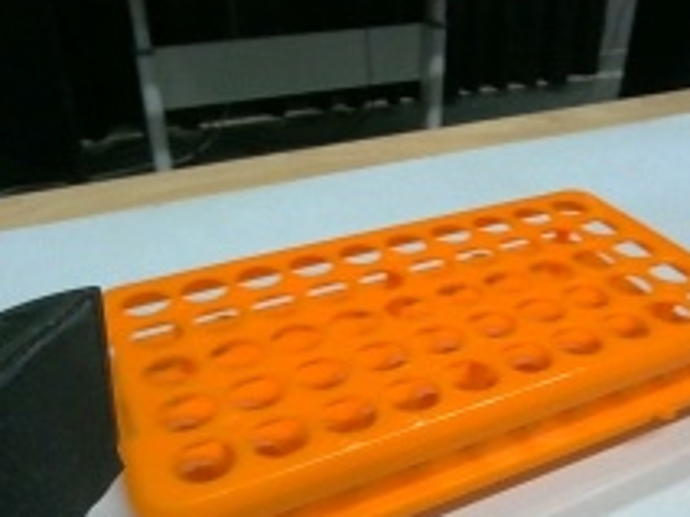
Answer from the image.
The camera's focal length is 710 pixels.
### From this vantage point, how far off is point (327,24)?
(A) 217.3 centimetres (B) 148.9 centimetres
A

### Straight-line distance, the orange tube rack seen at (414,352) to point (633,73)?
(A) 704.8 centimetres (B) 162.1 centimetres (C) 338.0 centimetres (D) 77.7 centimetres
B

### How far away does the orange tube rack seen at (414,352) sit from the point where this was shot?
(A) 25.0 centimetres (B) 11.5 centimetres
A

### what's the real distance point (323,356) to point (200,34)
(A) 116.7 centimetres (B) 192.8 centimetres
B

